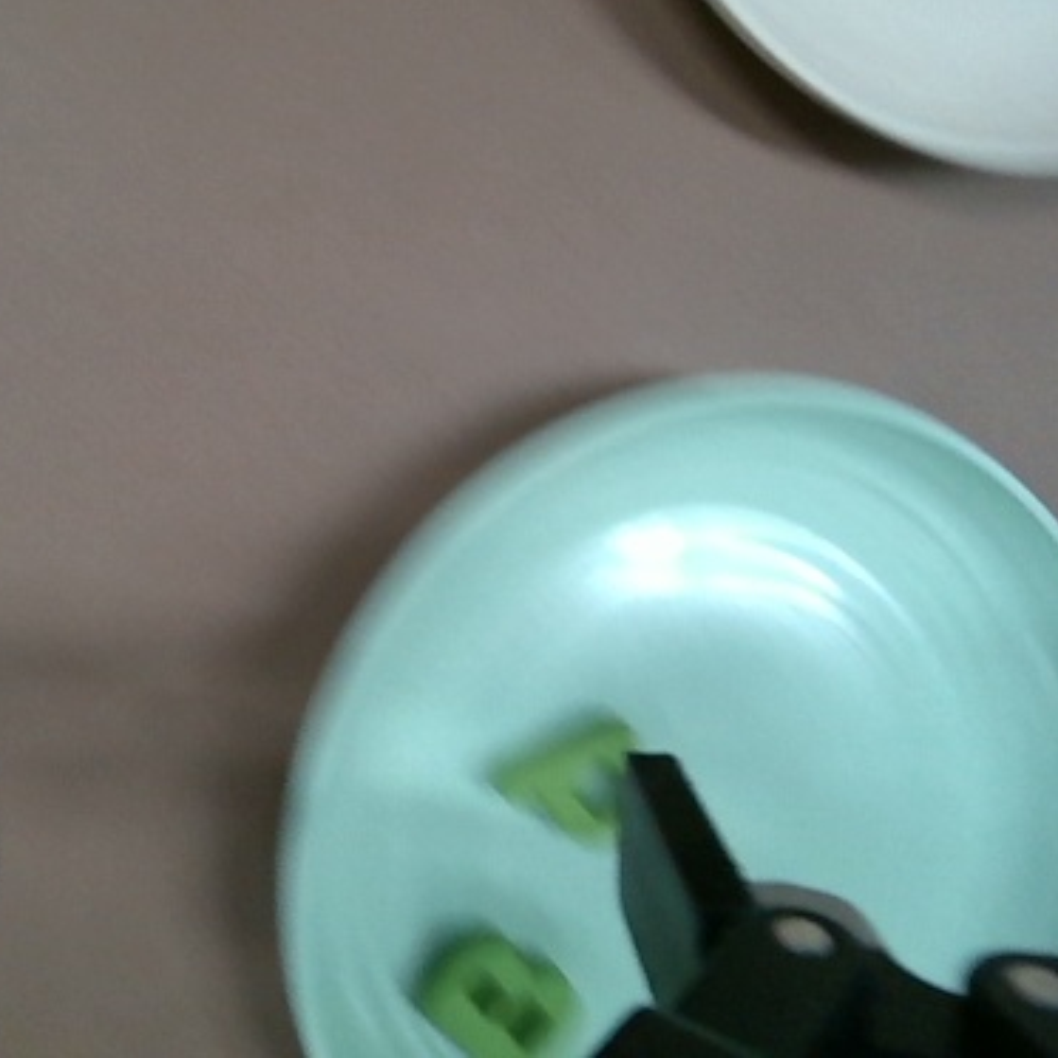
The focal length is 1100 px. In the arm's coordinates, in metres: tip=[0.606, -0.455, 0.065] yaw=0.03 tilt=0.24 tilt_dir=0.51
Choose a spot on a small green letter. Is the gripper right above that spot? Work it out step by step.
Small green letter: pixel (494, 999)
Where the gripper would land: (256, 693)
Offset right in the image ≈ 0.047 m
Offset up in the image ≈ -0.065 m
Image right, in the arm's axes = (cos(yaw), sin(yaw)) = (cos(0.03), sin(0.03)) = (1.000, 0.030)
Image up, in the arm's axes = (-sin(yaw), cos(yaw)) = (-0.030, 1.000)
Move = offset right · image right + offset up · image up = 0.047 · (1.000, 0.030) + (-0.065) · (-0.030, 1.000) = (0.049, -0.064) m
Target = tip + move = (0.606, -0.455) + (0.049, -0.064) = (0.655, -0.519) m
Length of the move = √(0.049² + (-0.064)²) = 0.081 m
Lined up (within 0.02 m)? 0.081 ≥ 0.02, so no
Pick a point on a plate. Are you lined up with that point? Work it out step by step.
Plate: pixel (772, 577)
Where the gripper would land: (256, 693)
Offset right in the image ≈ 0.117 m
Offset up in the image ≈ 0.020 m
Image right, in the arm's axes = (cos(yaw), sin(yaw)) = (cos(0.03), sin(0.03)) = (1.000, 0.030)
Image up, in the arm's axes = (-sin(yaw), cos(yaw)) = (-0.030, 1.000)
Move = offset right · image right + offset up · image up = 0.117 · (1.000, 0.030) + 0.020 · (-0.030, 1.000) = (0.116, 0.024) m
Target = tip + move = (0.606, -0.455) + (0.116, 0.024) = (0.722, -0.431) m
Length of the move = √(0.116² + 0.024²) = 0.118 m
Lined up (within 0.02 m)? 0.118 ≥ 0.02, so no
